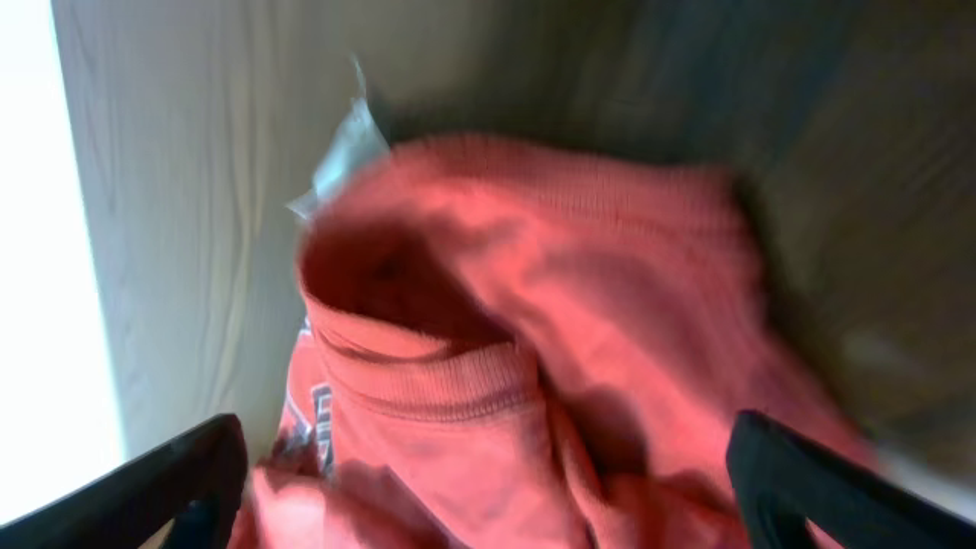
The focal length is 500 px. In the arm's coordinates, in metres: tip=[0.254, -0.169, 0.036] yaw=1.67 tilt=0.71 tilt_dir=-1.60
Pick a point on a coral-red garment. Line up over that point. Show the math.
Coral-red garment: at (546, 348)
Spot straight below the gripper: (600, 360)
Gap right in the image: about -0.015 m
Gap up in the image: about -0.001 m
Image right, in the arm's axes = (cos(yaw), sin(yaw)) = (cos(1.67), sin(1.67)) = (-0.099, 0.995)
Image up, in the arm's axes = (-sin(yaw), cos(yaw)) = (-0.995, -0.099)
Move = gap right * image right + gap up * image up = -0.015 * (-0.099, 0.995) + (-0.001) * (-0.995, -0.099) = (0.002, -0.015) m
Goal = tip + move = (0.254, -0.169) + (0.002, -0.015) = (0.256, -0.184) m
Length of the move = sqrt(0.002^2 + (-0.015)^2) = 0.015 m
Already lined up (within 0.02 m)? 0.015 < 0.02, so yes
